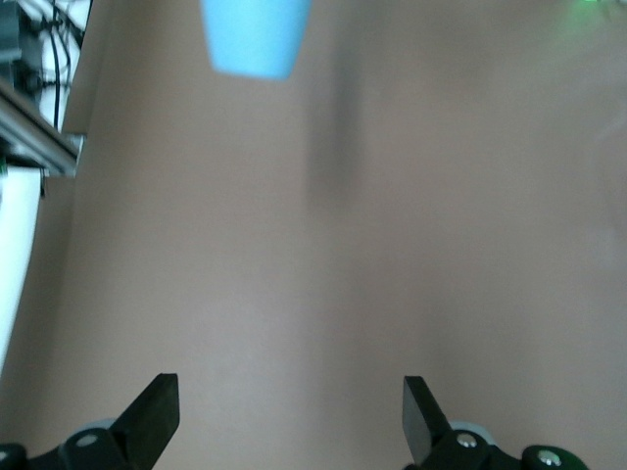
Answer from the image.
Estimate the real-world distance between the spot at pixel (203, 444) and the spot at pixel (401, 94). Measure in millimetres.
621

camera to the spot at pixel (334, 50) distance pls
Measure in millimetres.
679

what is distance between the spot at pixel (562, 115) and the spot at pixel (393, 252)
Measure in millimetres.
407

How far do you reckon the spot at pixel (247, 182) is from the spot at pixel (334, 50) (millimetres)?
298

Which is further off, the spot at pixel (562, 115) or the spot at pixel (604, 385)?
spot at pixel (562, 115)

